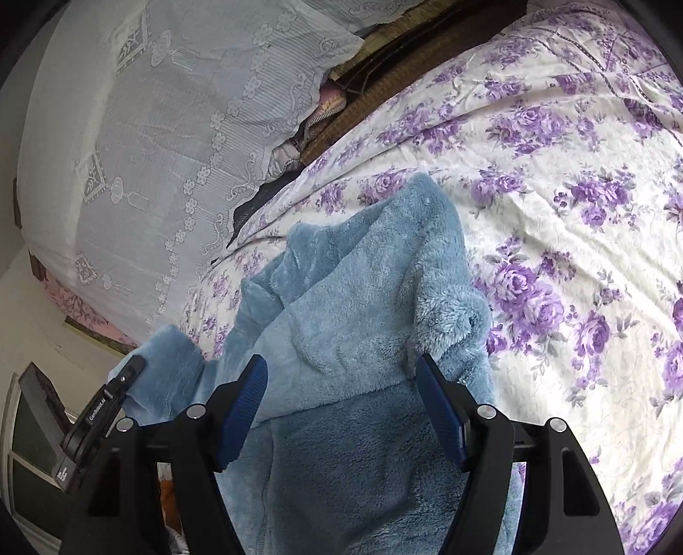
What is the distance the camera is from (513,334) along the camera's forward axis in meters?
0.116

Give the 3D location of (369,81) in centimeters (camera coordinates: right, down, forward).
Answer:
(5.8, -41.5, 44.8)

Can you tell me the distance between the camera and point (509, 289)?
0.127 m

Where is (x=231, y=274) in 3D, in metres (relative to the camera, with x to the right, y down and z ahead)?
(-0.245, -0.008, 0.563)

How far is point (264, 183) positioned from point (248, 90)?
25.6cm

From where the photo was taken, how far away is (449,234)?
152 millimetres

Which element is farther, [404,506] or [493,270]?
[493,270]

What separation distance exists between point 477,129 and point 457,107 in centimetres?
3.0

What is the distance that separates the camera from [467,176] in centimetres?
17.9

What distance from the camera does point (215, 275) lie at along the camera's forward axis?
63.0 cm

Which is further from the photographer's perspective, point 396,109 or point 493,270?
point 396,109

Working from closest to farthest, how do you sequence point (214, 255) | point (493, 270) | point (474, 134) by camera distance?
point (493, 270) → point (474, 134) → point (214, 255)

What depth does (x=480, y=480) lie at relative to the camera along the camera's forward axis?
44 mm

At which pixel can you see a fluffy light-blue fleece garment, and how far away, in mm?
(363, 324), 185 mm

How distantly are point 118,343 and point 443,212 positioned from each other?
204.1cm

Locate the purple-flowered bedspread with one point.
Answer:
[578,203]

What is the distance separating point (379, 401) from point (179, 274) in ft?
3.039

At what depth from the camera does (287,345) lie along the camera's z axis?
22.9 centimetres

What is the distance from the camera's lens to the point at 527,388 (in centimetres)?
9.6
